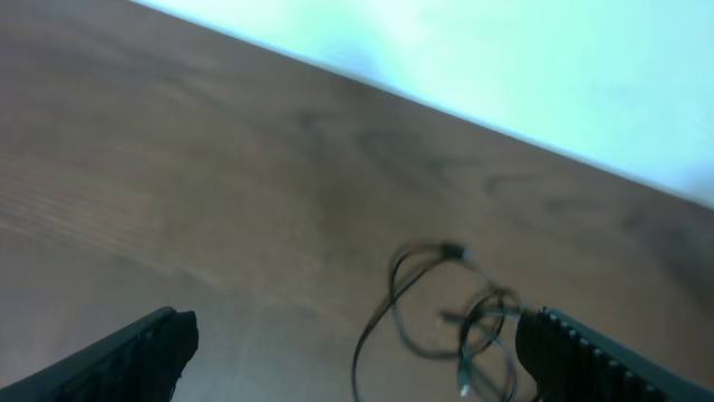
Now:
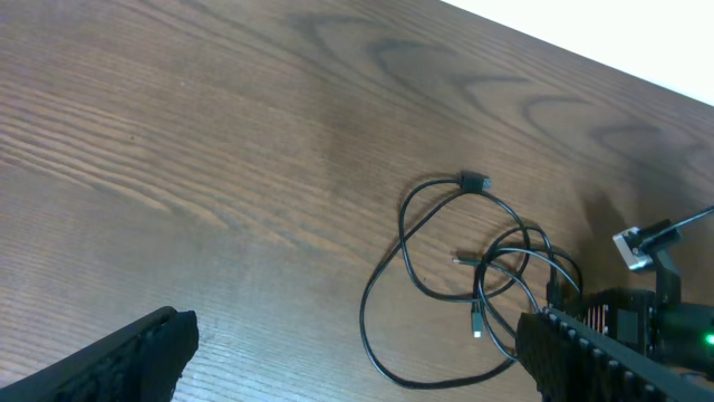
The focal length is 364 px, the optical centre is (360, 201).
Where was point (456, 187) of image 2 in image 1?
[439, 255]
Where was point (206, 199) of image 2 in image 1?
[212, 265]
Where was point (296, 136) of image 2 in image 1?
[294, 210]
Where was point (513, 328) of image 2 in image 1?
[495, 386]
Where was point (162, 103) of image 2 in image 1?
[179, 182]
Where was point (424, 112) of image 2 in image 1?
[405, 189]
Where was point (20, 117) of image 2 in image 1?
[55, 194]
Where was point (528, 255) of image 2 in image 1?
[503, 318]
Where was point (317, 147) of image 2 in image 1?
[312, 220]
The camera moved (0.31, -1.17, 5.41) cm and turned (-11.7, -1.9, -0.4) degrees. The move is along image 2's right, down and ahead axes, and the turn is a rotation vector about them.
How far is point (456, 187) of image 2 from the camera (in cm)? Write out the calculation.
Match in image 1: (439, 255)
Lens distortion: small
Corrected for the turn = (439, 255) rotated by (11.7, 1.9, 0.4) degrees = (451, 181)
Disparity in y = 181 − 187 = -6 px, too small to triangulate
Estimated depth ≈ 42.8 cm
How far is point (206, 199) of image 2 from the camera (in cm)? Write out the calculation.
Match in image 1: (212, 265)
Lens distortion: small
Corrected for the turn = (212, 265) rotated by (11.7, 1.9, 0.4) degrees = (228, 189)
Disparity in x = 228 − 206 = 22 px
Pixels from centre = 228 − 360 = -132 px
Depth = (focal length × move right − pixels from centre × move ahead) / disparity = (364 × 0.31 − (-132) × 5.41) / 22 = (112.84 − (-714.12)) / 22 = 826.96 / 22 = 37.6 cm
